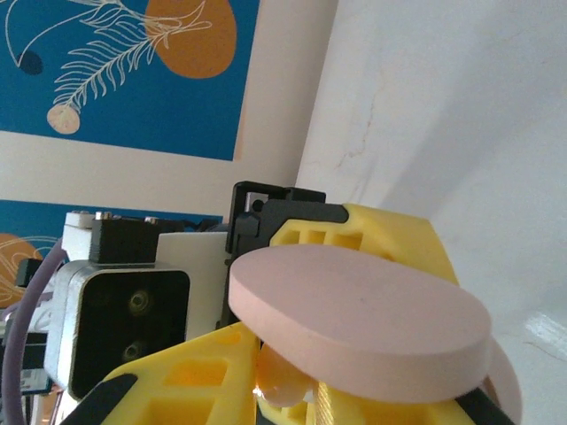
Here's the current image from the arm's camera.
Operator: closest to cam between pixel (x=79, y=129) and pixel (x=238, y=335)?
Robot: Pixel (x=238, y=335)
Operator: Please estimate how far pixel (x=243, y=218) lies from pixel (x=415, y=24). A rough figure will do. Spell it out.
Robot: Four hundred seventeen millimetres
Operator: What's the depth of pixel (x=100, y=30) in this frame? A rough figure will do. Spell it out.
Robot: Five hundred sixty-seven millimetres
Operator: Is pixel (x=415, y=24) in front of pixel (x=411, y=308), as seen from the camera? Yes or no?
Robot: No
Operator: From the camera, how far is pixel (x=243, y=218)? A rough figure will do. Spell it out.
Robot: One hundred forty-four millimetres
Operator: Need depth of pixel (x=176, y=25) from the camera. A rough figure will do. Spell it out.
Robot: Five hundred ninety-nine millimetres
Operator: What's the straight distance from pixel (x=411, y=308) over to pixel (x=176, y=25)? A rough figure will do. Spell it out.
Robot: Six hundred sixty-nine millimetres
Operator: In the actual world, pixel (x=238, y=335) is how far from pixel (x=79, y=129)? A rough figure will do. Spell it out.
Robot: Six hundred fifty-seven millimetres
